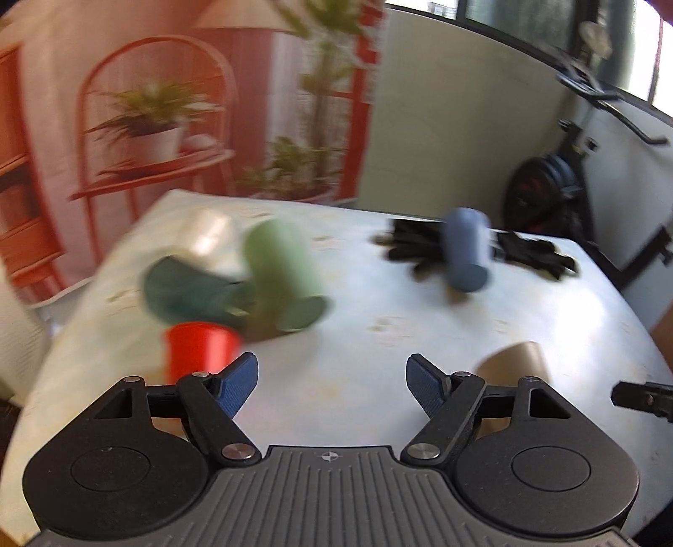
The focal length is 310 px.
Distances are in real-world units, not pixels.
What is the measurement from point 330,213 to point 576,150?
106.8cm

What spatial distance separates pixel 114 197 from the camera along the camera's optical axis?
0.633 m

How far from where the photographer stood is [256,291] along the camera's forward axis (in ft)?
1.002

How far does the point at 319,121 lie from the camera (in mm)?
870

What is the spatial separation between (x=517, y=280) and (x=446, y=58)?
43.83 inches

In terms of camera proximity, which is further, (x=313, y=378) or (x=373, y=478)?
(x=313, y=378)

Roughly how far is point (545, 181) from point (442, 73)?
618 mm

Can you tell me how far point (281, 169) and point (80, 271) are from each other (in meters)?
0.669

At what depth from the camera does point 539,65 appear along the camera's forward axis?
94.8 centimetres

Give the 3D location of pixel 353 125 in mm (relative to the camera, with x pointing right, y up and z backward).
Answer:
(74, 526, -945)

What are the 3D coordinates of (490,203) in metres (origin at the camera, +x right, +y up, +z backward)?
(0.831, 0.429, -1.461)

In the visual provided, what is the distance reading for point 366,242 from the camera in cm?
43.8

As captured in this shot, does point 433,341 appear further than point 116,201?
No

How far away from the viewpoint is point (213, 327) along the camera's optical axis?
0.221 metres

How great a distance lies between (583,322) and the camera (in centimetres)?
35.9

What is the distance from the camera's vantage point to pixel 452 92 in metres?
1.098

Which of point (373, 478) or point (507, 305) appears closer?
point (373, 478)

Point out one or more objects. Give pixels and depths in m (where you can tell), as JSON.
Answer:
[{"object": "red cup", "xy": [200, 351], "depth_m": 0.208}, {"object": "blue cup", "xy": [465, 255], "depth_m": 0.358}, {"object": "light green cup", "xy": [282, 274], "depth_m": 0.286}, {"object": "beige cup", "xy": [515, 364]}, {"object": "dark green cup", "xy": [185, 290], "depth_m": 0.261}, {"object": "table", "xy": [421, 337], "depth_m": 0.317}]
